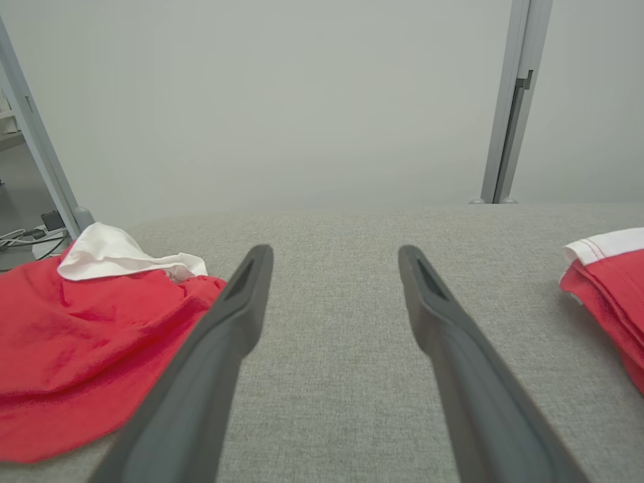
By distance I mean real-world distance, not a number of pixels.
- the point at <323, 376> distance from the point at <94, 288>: 18.4 centimeters
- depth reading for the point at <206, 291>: 24.3 centimeters
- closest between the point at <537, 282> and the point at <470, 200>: the point at <537, 282>
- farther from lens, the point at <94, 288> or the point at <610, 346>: the point at <94, 288>
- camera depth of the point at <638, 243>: 21.0 centimeters
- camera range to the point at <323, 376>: 21.4 centimeters
